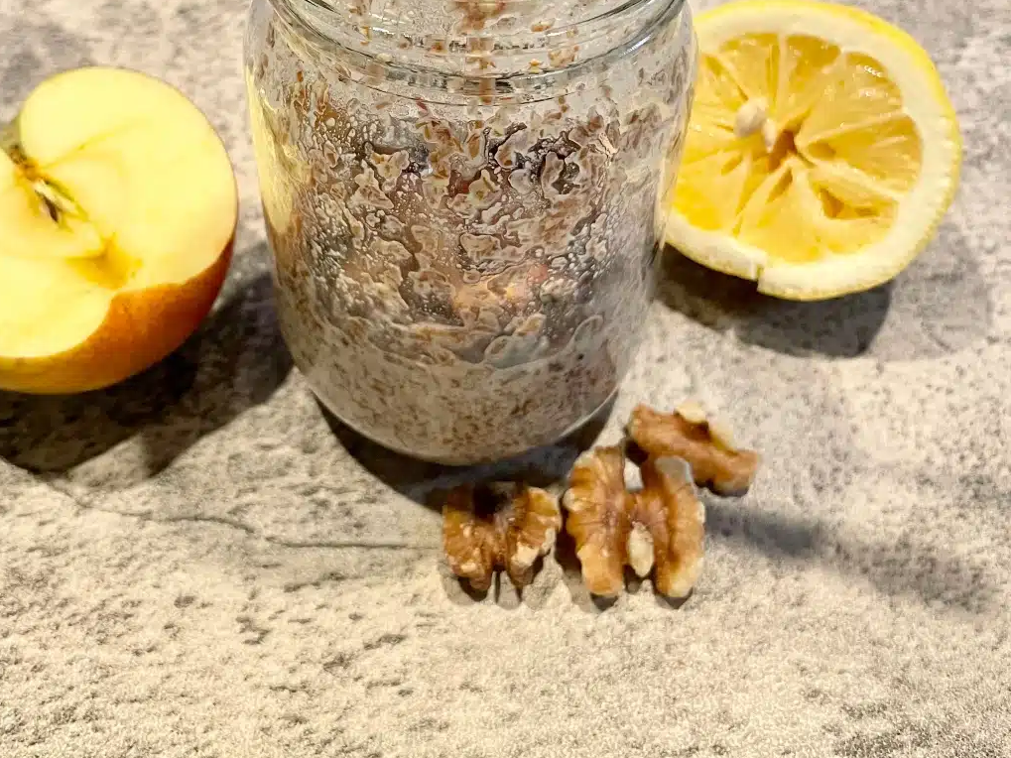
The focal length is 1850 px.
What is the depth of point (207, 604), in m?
0.330
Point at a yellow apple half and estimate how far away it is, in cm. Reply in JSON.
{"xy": [56, 234], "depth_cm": 35.1}
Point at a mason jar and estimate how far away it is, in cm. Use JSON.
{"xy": [470, 157], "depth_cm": 30.5}
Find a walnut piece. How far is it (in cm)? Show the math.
Location: (635, 523)
Edges: (573, 466), (695, 581)
Size in the image = √((695 - 573)² + (581 - 466)²) = 168 px
Real size ≈ 3.0 cm
Distance = focal length × real size / size in the image = 1850 × 3.0 / 168 = 33.0 cm
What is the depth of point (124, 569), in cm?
33.5
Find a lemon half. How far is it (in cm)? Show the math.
Location: (812, 149)
Edges: (812, 298), (815, 2)
Size in the image = √((815 - 812)² + (298 - 2)²) = 296 px
Real size ≈ 5.9 cm
Distance = focal length × real size / size in the image = 1850 × 5.9 / 296 = 36.9 cm
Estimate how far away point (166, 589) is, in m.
0.332
